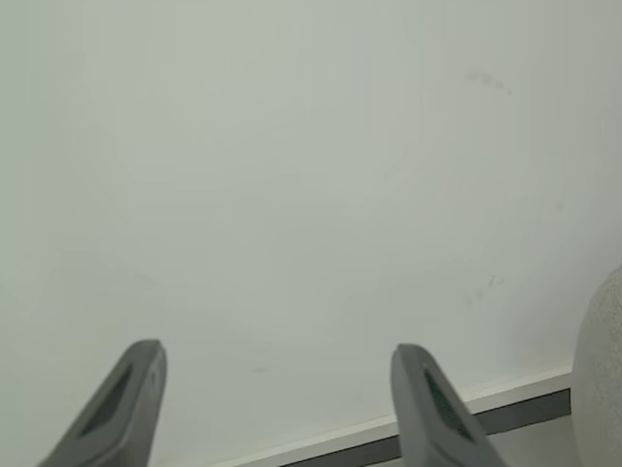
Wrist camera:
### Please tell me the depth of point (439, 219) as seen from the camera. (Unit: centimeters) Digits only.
63.5

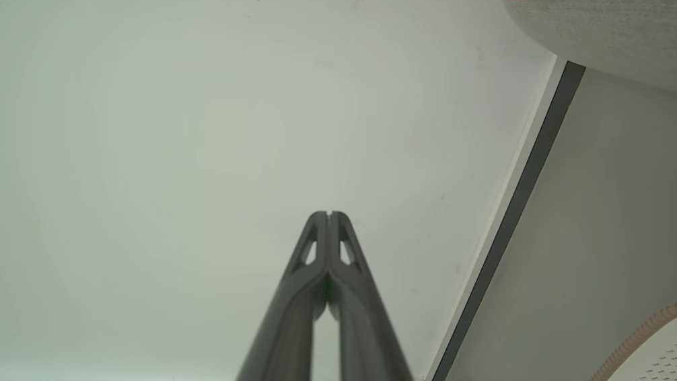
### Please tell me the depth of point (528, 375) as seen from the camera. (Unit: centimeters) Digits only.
67.8

